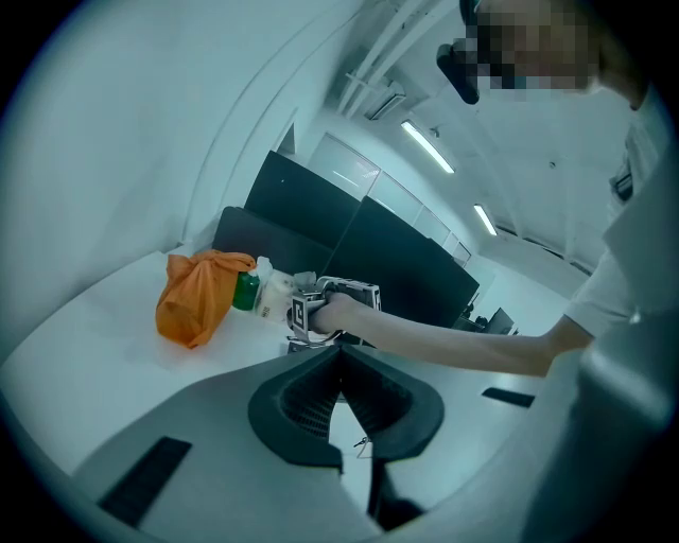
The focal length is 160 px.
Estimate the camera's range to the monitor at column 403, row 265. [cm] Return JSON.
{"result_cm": 41.3}
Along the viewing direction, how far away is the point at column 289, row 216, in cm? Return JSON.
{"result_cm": 55.9}
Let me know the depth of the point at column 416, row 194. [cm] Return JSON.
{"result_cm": 295.8}
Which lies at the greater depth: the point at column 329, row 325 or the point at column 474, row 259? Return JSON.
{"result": "point at column 474, row 259"}
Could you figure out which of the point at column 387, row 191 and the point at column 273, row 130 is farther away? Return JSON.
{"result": "point at column 387, row 191"}
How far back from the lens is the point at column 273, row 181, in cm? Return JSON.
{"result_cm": 49.3}
